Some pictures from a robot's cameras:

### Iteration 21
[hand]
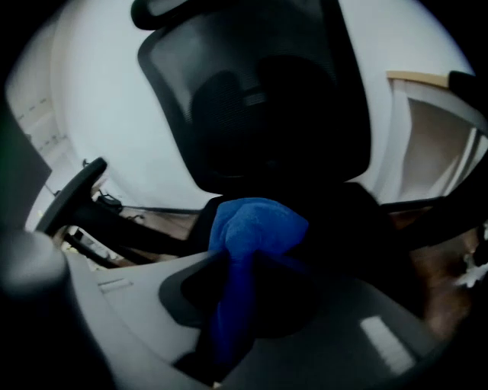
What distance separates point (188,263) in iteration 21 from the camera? about 0.063 metres

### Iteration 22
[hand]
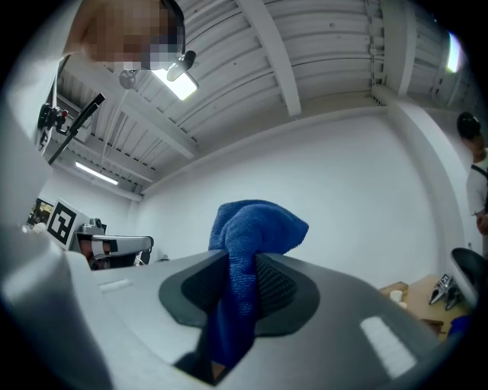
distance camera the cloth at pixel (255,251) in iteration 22 about 0.100 metres
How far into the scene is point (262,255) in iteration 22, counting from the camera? about 0.094 metres
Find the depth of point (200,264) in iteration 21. about 0.064 metres
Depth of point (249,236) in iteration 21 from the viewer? about 0.099 metres
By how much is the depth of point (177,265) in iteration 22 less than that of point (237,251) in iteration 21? 0.031 metres
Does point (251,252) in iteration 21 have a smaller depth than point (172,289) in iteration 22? nope
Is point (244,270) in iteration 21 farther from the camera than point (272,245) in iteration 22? nope
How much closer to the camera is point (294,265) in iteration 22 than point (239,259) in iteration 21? 0.023 metres
